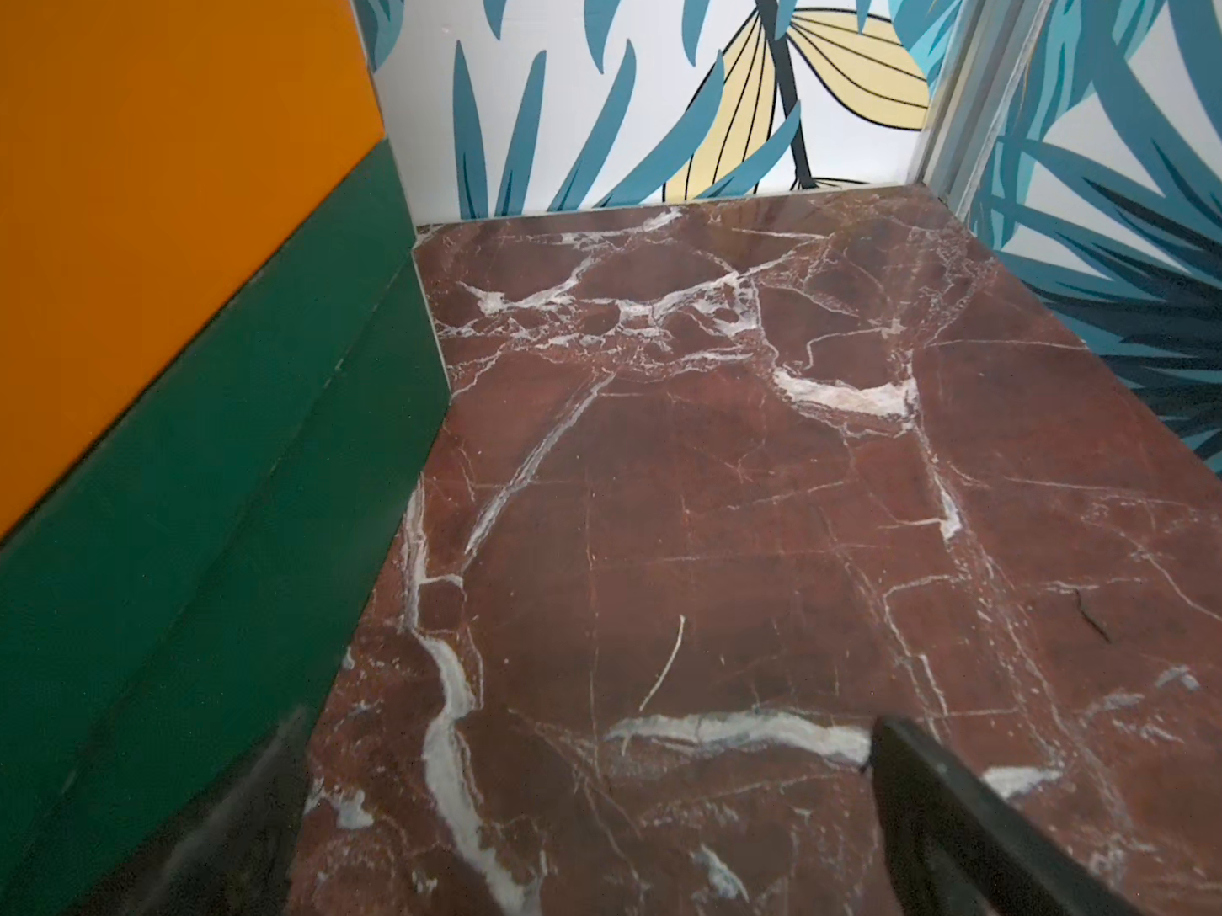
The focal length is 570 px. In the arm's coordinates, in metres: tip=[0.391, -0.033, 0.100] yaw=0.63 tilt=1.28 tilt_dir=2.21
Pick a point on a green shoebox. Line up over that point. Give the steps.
Green shoebox: pixel (161, 540)
Spot straight below the gripper: (602, 873)
Error right in the picture ≈ -0.091 m
Error up in the picture ≈ 0.037 m
Picture right, in the arm's axes = (cos(yaw), sin(yaw)) = (cos(0.63), sin(0.63)) = (0.808, 0.589)
Picture up, in the arm's axes = (-sin(yaw), cos(yaw)) = (-0.589, 0.808)
Move = error right * picture right + error up * picture up = -0.091 * (0.808, 0.589) + 0.037 * (-0.589, 0.808) = (-0.095, -0.024) m
Goal = tip + move = (0.391, -0.033) + (-0.095, -0.024) = (0.296, -0.057) m
Distance to move = sqrt((-0.095)^2 + (-0.024)^2) = 0.098 m
Lined up to begin with (within 0.02 m)? 0.098 >= 0.02, so no
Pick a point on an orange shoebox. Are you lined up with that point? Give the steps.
Orange shoebox: pixel (56, 189)
Spot straight below the gripper: (602, 873)
Error right in the picture ≈ -0.087 m
Error up in the picture ≈ 0.059 m
Picture right, in the arm's axes = (cos(yaw), sin(yaw)) = (cos(0.63), sin(0.63)) = (0.808, 0.589)
Picture up, in the arm's axes = (-sin(yaw), cos(yaw)) = (-0.589, 0.808)
Move = error right * picture right + error up * picture up = -0.087 * (0.808, 0.589) + 0.059 * (-0.589, 0.808) = (-0.105, -0.004) m
Goal = tip + move = (0.391, -0.033) + (-0.105, -0.004) = (0.286, -0.037) m
Distance to move = sqrt((-0.105)^2 + (-0.004)^2) = 0.105 m
Lined up (within 0.02 m)? 0.105 >= 0.02, so no
